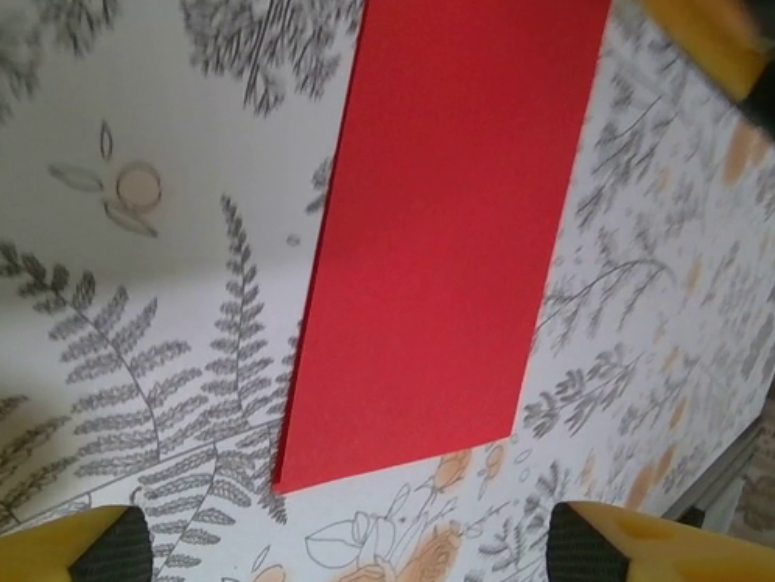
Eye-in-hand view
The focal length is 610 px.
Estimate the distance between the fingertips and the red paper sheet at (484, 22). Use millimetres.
114 millimetres
